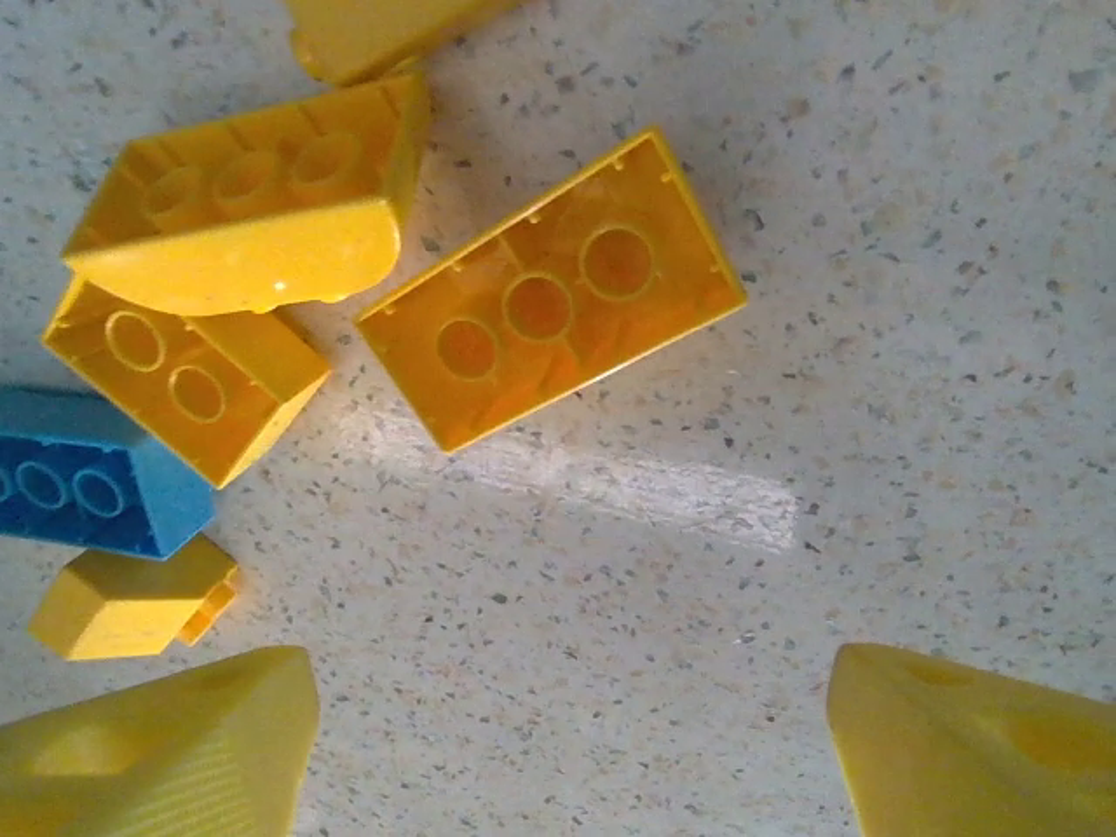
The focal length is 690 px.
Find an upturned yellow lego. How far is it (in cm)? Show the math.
Location: (550, 286)
Edges: (393, 376), (701, 215)
Size in the image = √((701 − 393)² + (376 − 215)²) = 348 px
Actual size ≈ 6.3 cm
Distance = focal length × actual size / size in the image = 690 × 6.3 / 348 = 12.5 cm
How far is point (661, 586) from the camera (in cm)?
16.5
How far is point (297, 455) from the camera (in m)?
0.170
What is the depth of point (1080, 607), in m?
0.145
